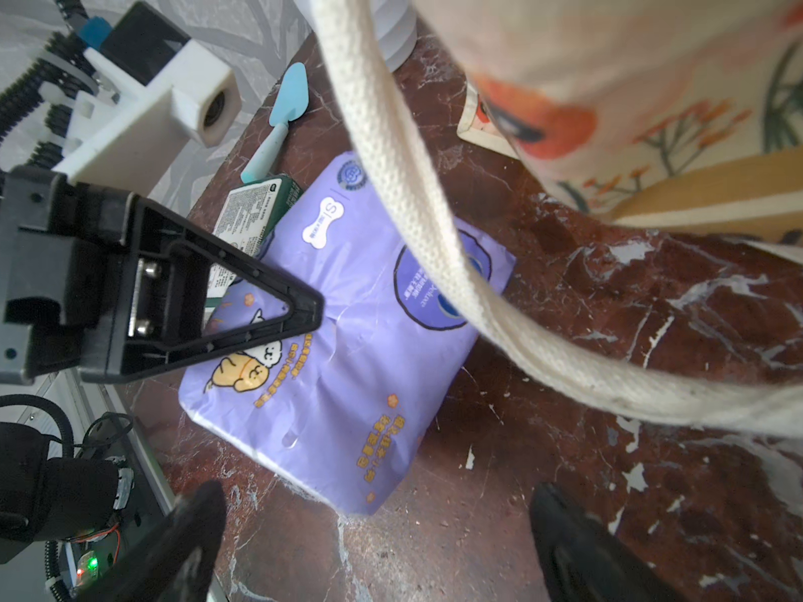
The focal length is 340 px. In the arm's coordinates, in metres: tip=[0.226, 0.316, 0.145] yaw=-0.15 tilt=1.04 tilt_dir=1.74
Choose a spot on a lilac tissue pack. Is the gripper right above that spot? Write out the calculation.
Lilac tissue pack: at (327, 402)
Spot straight below the gripper: (485, 499)
Error right in the picture ~ -0.039 m
Error up in the picture ~ 0.035 m
Picture right, in the arm's axes = (cos(yaw), sin(yaw)) = (cos(-0.15), sin(-0.15)) = (0.989, -0.149)
Picture up, in the arm's axes = (-sin(yaw), cos(yaw)) = (0.149, 0.989)
Move = error right * picture right + error up * picture up = -0.039 * (0.989, -0.149) + 0.035 * (0.149, 0.989) = (-0.033, 0.040) m
Goal = tip + move = (0.226, 0.316) + (-0.033, 0.040) = (0.193, 0.356) m
Length of the move = sqrt((-0.033)**2 + 0.040**2) = 0.052 m
Lined up (within 0.02 m)? 0.052 >= 0.02, so no
